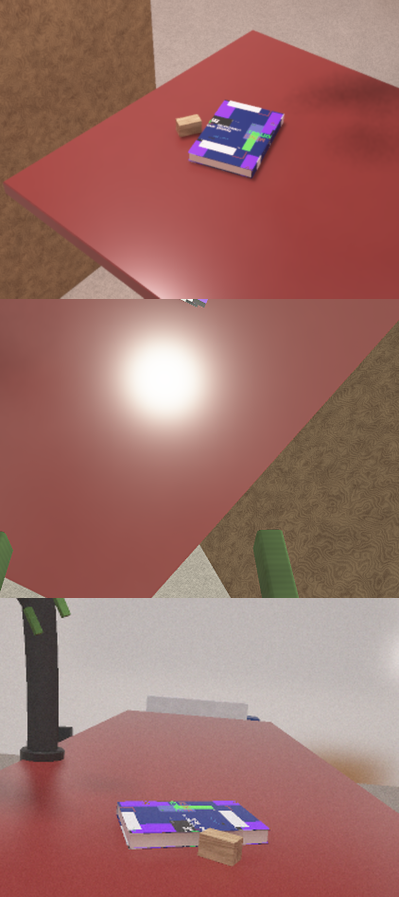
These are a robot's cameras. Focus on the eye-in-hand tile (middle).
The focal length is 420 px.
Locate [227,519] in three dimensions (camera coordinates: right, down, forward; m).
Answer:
(0.069, 0.176, 1.034)

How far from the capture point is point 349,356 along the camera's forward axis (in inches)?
15.79

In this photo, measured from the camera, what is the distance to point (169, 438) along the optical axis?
372 mm

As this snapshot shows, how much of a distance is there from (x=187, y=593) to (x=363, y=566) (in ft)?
3.209

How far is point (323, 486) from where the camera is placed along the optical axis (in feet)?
2.845

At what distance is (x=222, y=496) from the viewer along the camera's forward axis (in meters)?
0.408

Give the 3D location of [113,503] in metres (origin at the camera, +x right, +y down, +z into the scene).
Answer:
(-0.079, 0.051, 0.375)

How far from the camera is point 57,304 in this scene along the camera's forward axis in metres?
0.311

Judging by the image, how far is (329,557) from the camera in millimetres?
747

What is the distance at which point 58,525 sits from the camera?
365 mm

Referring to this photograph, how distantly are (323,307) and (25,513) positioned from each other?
31.5 centimetres

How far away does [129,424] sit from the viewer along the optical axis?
1.170 feet

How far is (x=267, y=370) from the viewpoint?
381 millimetres

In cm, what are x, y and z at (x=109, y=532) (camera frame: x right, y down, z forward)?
(-8.4, 8.0, 38.3)
